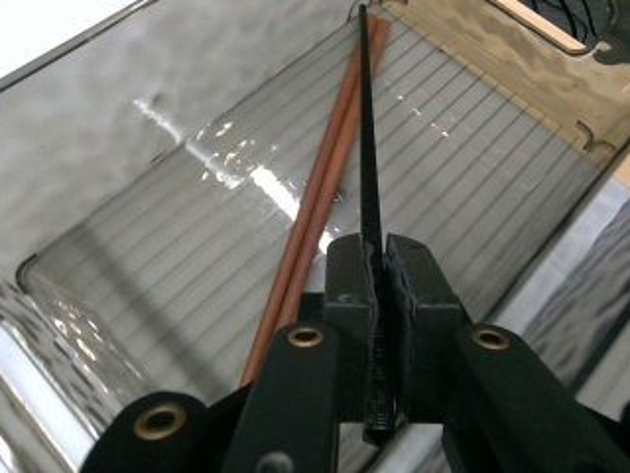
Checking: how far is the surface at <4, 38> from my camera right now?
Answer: The depth is 9.4 inches.
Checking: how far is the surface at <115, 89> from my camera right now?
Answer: The depth is 6.5 inches.
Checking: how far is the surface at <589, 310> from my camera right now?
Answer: The depth is 5.2 inches.
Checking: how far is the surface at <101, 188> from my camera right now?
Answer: The depth is 7.6 inches.
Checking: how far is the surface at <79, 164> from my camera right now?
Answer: The depth is 7.0 inches.
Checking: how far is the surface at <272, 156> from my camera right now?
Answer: The depth is 8.3 inches.
